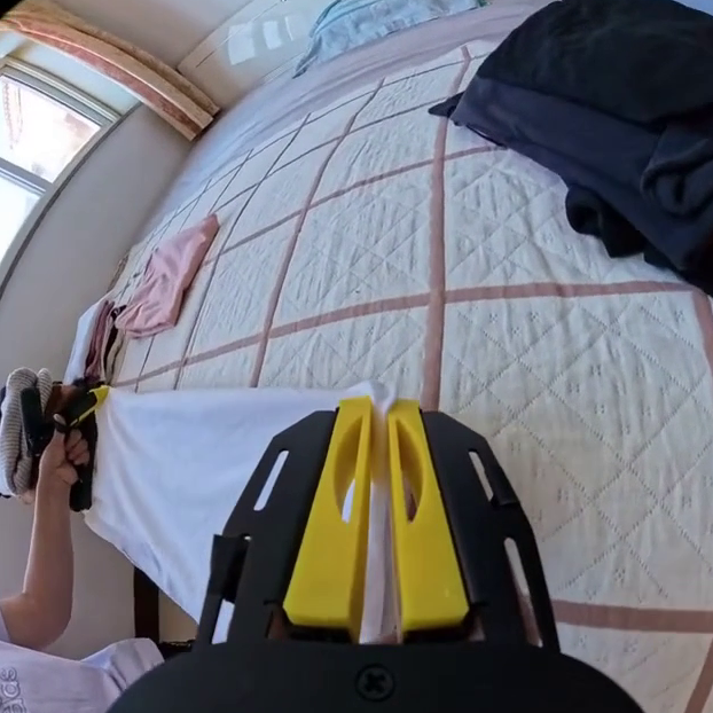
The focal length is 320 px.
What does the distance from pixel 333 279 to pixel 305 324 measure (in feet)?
0.190

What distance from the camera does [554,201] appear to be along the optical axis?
0.250 meters

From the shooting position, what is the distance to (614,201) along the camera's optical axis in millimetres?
176

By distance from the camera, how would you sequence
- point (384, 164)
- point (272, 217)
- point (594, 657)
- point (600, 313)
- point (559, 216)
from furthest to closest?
point (272, 217) → point (384, 164) → point (559, 216) → point (600, 313) → point (594, 657)

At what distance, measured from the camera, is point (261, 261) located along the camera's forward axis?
465mm

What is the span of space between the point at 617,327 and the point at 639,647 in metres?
0.201

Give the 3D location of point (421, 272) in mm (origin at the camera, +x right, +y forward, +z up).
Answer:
(56, 288, 77)

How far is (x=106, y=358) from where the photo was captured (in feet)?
2.525

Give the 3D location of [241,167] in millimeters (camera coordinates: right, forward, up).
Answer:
(-313, 807, 528)

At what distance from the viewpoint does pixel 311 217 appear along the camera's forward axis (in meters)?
0.444

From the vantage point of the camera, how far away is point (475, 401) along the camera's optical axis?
20.7 centimetres

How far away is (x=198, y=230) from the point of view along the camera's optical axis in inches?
25.06

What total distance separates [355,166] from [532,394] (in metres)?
0.418

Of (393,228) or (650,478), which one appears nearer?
(650,478)

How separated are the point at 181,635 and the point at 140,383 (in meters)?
1.625

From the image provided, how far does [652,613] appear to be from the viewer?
86 millimetres

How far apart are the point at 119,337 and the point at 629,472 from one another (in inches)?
42.54

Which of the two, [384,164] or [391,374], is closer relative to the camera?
[391,374]

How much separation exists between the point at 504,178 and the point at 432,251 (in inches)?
4.59

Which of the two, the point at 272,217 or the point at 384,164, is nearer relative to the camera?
the point at 384,164

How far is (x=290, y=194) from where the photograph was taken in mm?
526

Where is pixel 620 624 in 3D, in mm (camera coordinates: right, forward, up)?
(144, 93, -133)

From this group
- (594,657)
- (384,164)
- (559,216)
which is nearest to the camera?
(594,657)
